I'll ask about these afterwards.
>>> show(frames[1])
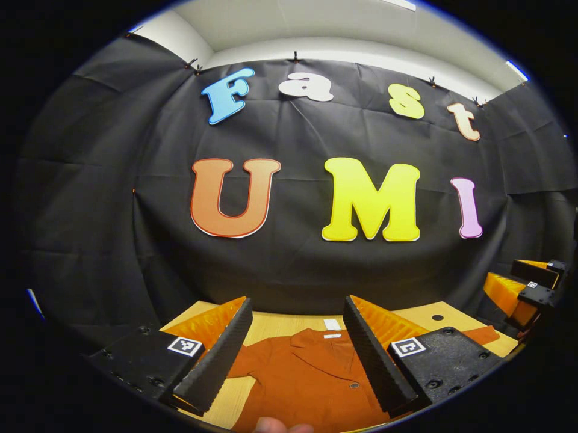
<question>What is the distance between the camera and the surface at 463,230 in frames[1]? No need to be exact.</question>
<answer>Around 0.53 m.</answer>
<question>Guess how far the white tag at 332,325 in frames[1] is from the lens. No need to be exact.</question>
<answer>I'd estimate 0.57 m.</answer>
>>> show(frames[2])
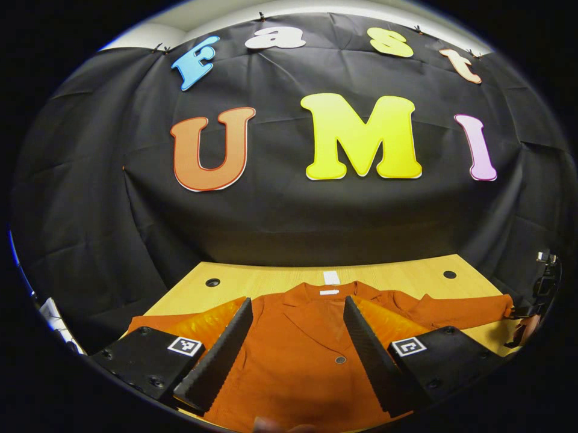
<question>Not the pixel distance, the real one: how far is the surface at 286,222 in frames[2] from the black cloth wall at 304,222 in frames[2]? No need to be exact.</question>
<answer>Estimated: 0.06 m.</answer>
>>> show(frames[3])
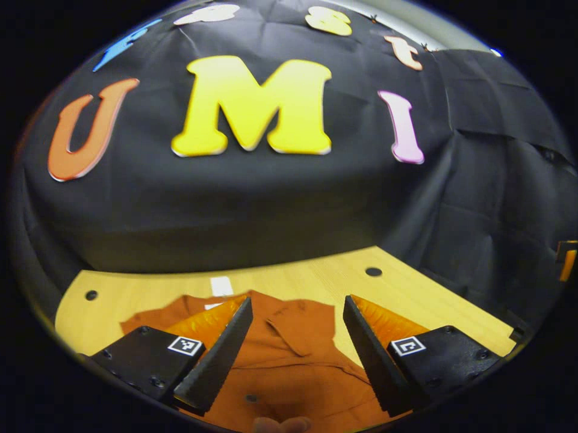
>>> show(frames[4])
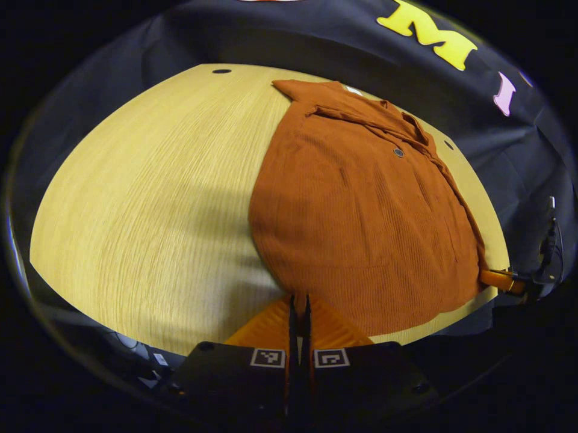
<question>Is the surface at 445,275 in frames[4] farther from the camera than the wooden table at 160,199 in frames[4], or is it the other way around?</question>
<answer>The surface at 445,275 in frames[4] is more distant.</answer>
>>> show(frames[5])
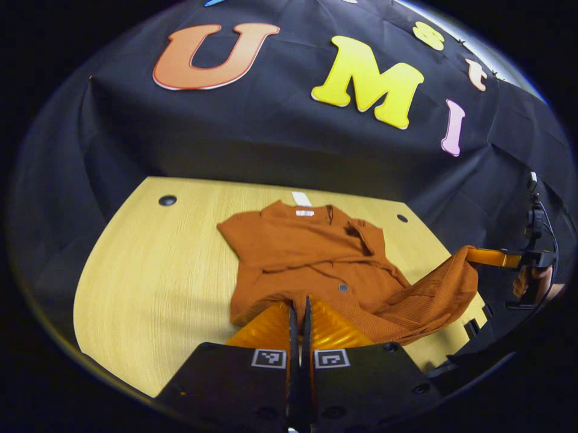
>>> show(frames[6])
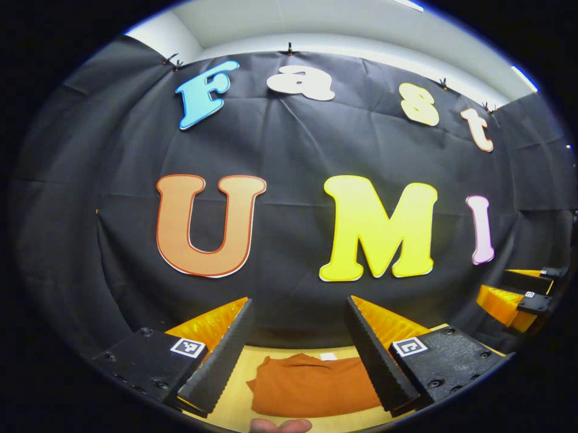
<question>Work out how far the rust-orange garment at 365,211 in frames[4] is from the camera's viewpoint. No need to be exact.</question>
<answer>It's roughly 0.20 m from the lens.</answer>
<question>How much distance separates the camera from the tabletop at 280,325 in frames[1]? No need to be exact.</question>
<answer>Maybe 0.58 m.</answer>
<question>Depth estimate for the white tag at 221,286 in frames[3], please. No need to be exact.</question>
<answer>0.44 m.</answer>
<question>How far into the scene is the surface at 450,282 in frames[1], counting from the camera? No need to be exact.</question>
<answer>It's about 0.56 m away.</answer>
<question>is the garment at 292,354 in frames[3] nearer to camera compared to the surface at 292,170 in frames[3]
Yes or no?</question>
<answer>yes</answer>
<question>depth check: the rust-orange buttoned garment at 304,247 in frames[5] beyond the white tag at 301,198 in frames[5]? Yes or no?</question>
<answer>no</answer>
